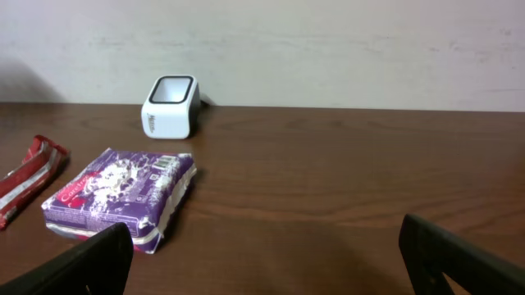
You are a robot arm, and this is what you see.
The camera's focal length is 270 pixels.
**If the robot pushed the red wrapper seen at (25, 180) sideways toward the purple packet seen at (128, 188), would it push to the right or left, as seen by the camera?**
Right

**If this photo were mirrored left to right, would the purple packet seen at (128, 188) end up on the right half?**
Yes

